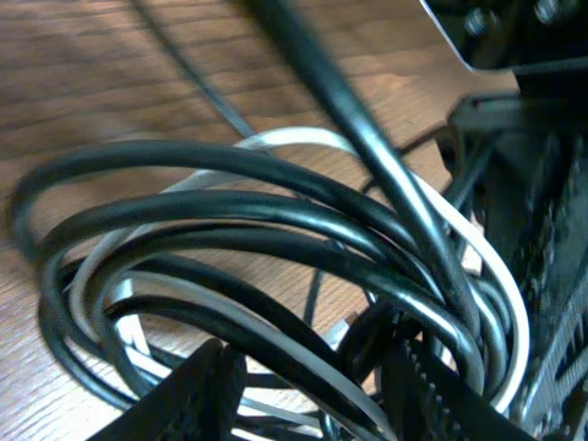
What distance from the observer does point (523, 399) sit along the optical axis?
95 millimetres

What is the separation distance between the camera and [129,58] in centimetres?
18.7

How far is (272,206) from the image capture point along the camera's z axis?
0.08m

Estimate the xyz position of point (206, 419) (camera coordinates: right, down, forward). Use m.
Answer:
(-0.017, 0.039, 0.079)

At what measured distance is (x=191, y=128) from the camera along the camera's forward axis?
0.20 metres

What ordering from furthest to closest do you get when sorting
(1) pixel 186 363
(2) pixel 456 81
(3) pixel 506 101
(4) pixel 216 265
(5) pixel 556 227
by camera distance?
(2) pixel 456 81 > (4) pixel 216 265 > (3) pixel 506 101 > (5) pixel 556 227 > (1) pixel 186 363

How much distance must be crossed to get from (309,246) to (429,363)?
34 millimetres

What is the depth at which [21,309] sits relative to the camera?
0.511 ft

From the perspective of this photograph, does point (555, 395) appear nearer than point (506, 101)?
Yes

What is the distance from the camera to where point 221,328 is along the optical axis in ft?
0.30

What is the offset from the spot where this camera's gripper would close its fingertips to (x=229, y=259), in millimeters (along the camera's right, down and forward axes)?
(-37, -14, 114)

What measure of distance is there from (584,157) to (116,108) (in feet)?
0.59

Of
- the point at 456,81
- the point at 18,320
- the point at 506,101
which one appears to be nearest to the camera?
the point at 506,101

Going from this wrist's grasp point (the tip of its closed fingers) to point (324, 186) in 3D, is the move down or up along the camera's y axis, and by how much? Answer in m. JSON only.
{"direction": "up", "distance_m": 0.040}

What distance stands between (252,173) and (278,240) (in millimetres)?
14

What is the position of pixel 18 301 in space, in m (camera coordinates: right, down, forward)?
(-0.104, 0.031, 0.156)

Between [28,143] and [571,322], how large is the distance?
7.64 inches

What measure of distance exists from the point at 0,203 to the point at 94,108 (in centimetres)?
5.4

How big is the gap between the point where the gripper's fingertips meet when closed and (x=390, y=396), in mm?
20

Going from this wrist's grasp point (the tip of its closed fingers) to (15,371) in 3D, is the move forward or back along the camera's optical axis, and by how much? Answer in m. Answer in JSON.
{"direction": "forward", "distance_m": 0.058}

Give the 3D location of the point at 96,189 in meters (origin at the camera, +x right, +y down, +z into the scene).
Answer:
(-0.085, -0.013, 0.175)

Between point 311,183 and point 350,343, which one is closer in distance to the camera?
point 311,183

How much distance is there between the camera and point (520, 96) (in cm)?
13.0

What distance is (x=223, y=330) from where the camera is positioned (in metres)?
0.09

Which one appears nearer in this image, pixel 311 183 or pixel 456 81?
pixel 311 183

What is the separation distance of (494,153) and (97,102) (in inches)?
6.38

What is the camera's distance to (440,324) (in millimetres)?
80
